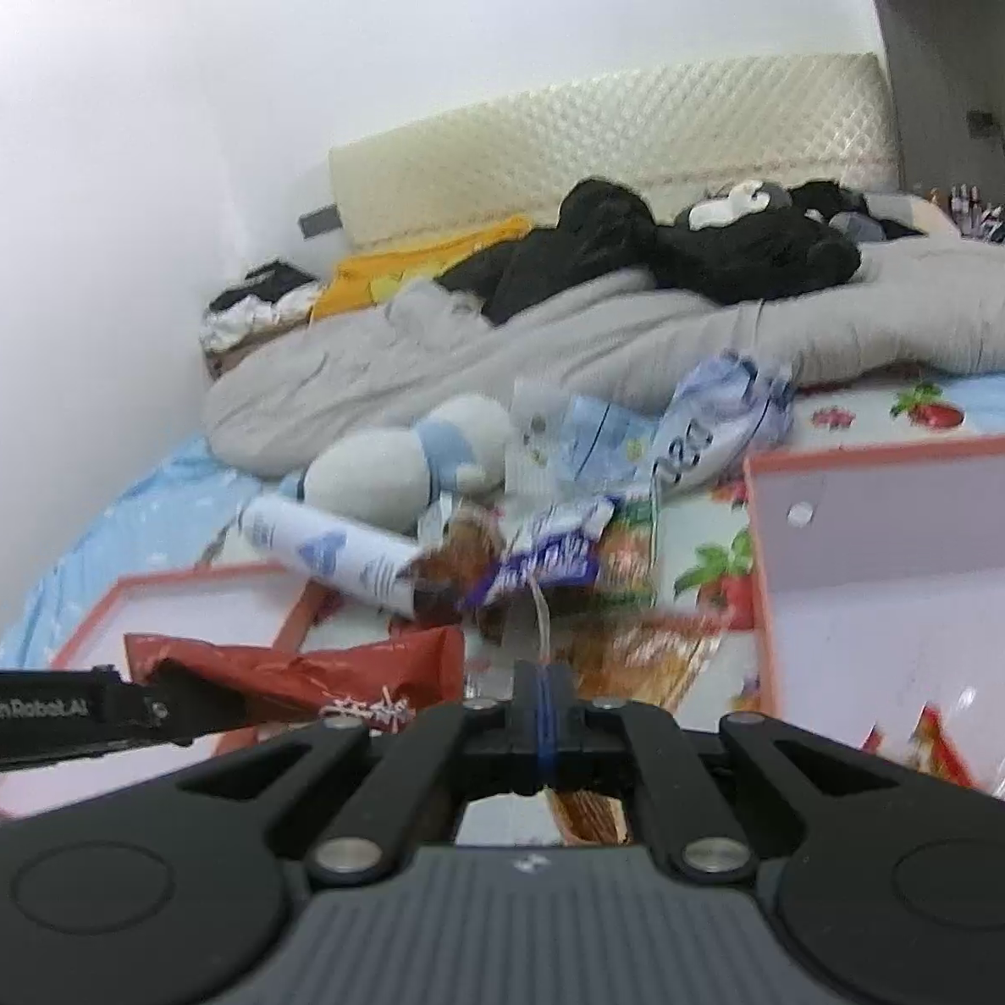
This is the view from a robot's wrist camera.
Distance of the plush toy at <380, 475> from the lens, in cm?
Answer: about 57cm
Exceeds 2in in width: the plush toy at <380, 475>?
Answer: yep
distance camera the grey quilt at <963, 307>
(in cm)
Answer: about 62cm
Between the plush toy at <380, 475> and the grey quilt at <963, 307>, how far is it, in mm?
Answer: about 718mm
